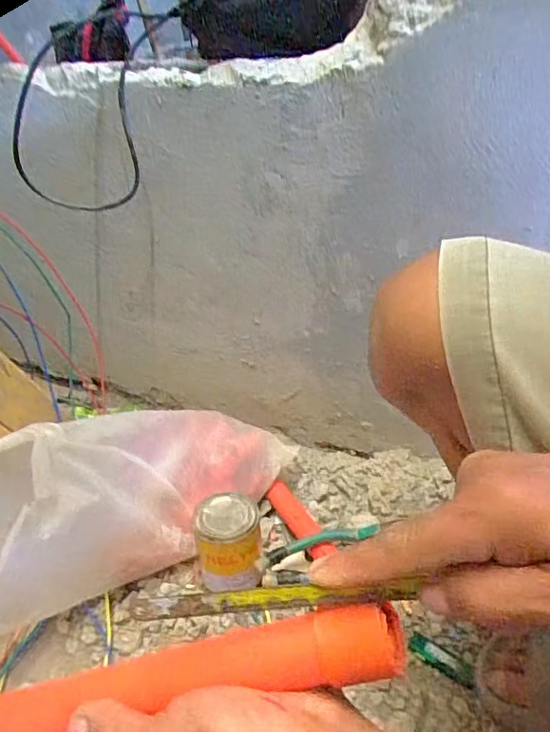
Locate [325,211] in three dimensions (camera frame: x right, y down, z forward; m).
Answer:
(0.059, -0.182, 0.629)

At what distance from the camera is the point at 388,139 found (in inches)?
22.03

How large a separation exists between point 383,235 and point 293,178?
0.13m

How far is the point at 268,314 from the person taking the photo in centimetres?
75.6

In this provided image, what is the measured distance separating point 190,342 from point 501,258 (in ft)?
2.03

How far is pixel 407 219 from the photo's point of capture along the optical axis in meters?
0.58

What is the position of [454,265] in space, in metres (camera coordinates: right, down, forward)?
(0.103, -0.058, 0.305)

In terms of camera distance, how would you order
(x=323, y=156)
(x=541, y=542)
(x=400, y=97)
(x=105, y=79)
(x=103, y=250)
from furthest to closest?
(x=103, y=250)
(x=105, y=79)
(x=323, y=156)
(x=400, y=97)
(x=541, y=542)

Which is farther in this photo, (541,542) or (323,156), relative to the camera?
(323,156)

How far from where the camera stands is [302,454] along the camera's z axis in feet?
2.79

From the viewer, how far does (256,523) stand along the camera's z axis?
0.67 m

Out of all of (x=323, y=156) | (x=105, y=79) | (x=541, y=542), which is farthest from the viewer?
(x=105, y=79)

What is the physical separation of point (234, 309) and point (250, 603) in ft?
1.84

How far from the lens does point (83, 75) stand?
2.386 ft

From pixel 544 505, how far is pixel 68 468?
0.51 meters

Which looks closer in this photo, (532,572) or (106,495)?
(532,572)

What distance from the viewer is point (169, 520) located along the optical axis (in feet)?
2.31

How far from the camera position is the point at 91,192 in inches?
31.25

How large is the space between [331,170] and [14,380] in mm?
590

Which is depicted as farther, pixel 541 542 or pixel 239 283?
pixel 239 283

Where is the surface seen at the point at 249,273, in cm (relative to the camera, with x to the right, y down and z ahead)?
(-3.5, -12.6, 73.4)

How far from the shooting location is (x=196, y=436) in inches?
29.12

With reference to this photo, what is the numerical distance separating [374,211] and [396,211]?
25 mm
